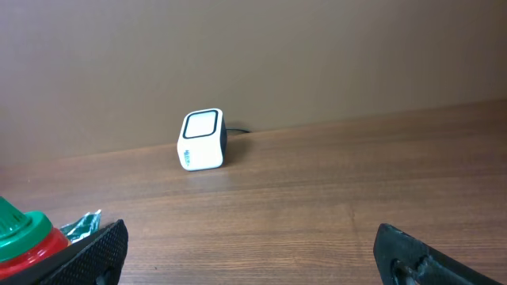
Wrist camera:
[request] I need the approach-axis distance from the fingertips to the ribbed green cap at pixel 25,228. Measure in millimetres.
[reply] 122 mm
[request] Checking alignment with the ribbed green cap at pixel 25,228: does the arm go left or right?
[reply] left
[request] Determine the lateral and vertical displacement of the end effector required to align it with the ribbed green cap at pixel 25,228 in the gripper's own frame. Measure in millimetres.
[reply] 226 mm to the left / 114 mm down
